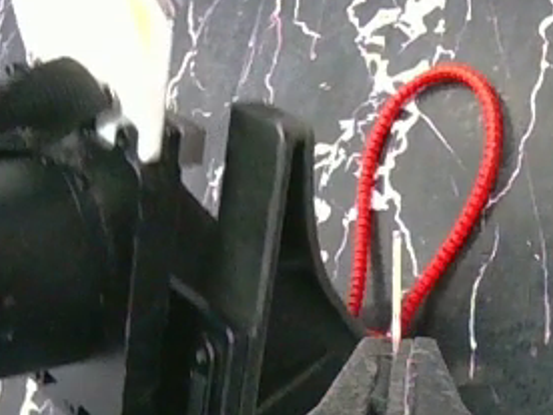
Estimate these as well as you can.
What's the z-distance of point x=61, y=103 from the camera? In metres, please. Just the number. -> 0.200
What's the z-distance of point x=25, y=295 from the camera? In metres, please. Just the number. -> 0.204
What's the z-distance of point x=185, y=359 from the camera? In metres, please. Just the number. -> 0.224
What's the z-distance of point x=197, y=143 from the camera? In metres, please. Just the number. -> 0.206
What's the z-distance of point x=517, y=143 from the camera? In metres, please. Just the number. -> 0.306
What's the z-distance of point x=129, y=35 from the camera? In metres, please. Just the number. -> 0.193
